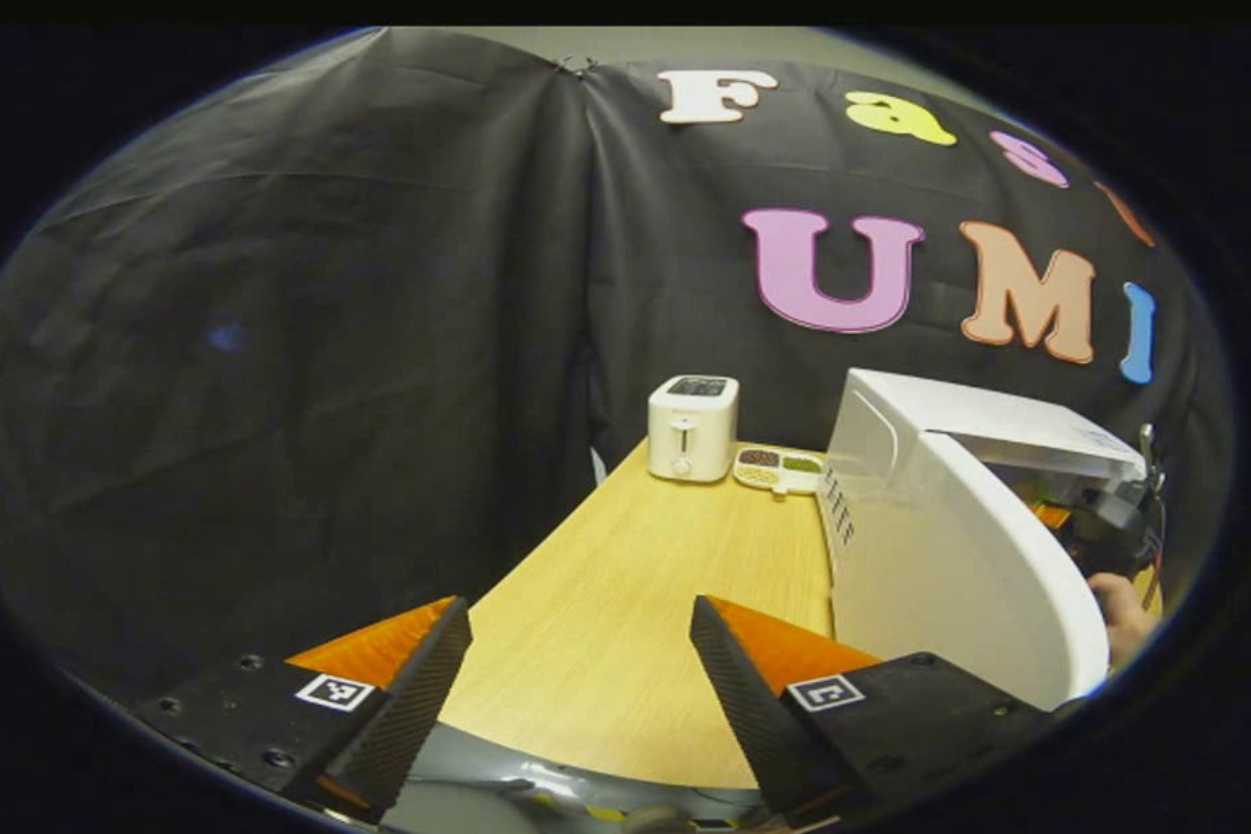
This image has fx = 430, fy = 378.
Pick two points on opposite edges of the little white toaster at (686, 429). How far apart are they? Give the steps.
Physical size: about 12.8 cm
Edge pixels: (649, 429), (735, 429)
Size in pixels = 735 - 649 = 86 px
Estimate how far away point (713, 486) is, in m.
0.626
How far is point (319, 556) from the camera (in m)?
0.428
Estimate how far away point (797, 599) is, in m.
0.381
